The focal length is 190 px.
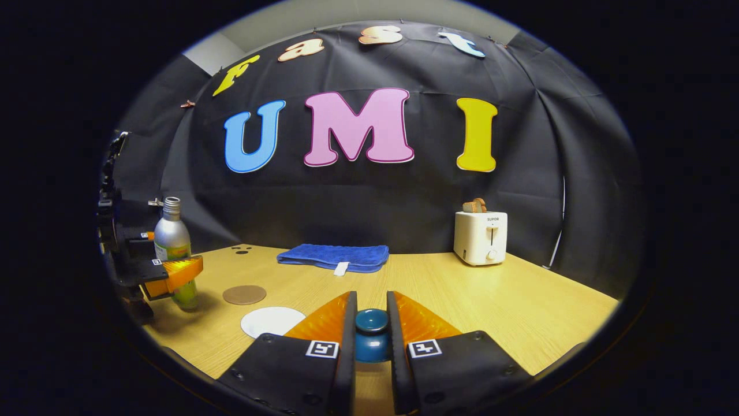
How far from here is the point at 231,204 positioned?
66.8 cm

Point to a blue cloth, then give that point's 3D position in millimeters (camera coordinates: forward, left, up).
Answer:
(334, 257), at (575, 117, -165)

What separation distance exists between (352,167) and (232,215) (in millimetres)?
616

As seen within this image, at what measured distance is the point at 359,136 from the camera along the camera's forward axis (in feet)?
1.874

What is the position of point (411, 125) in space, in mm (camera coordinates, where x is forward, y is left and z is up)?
(546, -136, 333)

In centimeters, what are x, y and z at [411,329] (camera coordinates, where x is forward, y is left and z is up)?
(8.3, -2.3, -7.4)

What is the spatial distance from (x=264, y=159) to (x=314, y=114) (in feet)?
0.885

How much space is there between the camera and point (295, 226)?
68.9 centimetres

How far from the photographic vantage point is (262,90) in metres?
0.527

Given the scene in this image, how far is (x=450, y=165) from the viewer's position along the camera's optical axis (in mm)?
577

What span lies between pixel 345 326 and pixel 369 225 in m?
0.580

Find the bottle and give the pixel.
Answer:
(171, 248)

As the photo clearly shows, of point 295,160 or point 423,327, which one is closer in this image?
point 423,327

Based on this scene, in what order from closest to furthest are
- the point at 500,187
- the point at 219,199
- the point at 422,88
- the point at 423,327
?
the point at 423,327 → the point at 422,88 → the point at 500,187 → the point at 219,199

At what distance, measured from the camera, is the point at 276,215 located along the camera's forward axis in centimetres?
67.8

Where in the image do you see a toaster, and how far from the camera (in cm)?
(481, 237), 43.5 cm

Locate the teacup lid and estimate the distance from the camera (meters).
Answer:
(372,335), 0.094 meters

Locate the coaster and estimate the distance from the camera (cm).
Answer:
[244,294], 28.6 cm

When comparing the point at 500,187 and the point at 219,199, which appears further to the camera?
the point at 219,199

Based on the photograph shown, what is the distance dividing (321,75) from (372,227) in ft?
2.362

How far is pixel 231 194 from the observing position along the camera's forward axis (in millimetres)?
653

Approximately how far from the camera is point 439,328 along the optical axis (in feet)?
0.262
